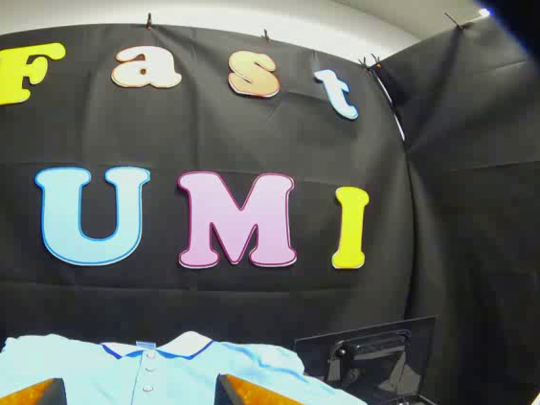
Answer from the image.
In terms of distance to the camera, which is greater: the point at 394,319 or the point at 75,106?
the point at 394,319

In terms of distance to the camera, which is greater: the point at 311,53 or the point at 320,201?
the point at 311,53

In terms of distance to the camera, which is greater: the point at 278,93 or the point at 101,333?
the point at 278,93

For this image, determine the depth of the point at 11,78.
68.8cm

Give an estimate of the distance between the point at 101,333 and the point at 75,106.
79.7cm

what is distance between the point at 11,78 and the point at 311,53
118.3cm

